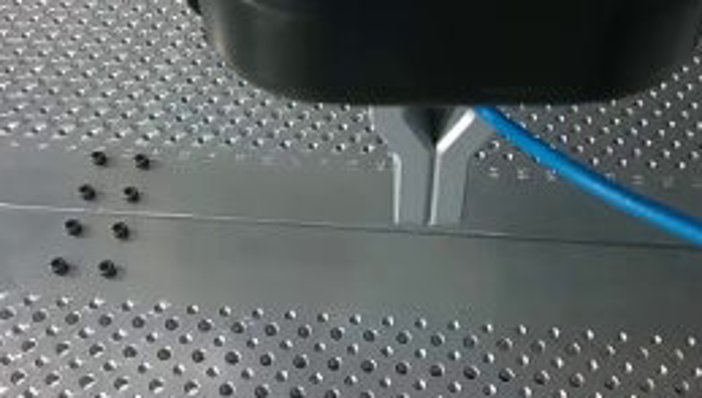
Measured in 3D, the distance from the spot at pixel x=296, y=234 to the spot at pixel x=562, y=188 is 19 centimetres.
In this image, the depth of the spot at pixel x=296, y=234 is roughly 54 centimetres.
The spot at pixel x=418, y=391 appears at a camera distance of 47 centimetres.
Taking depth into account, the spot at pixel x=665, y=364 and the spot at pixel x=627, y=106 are 21 centimetres apart.
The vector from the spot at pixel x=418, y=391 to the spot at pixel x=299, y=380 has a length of 7 centimetres.
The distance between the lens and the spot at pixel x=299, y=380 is 48 centimetres.
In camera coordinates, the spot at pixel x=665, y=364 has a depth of 48 centimetres.
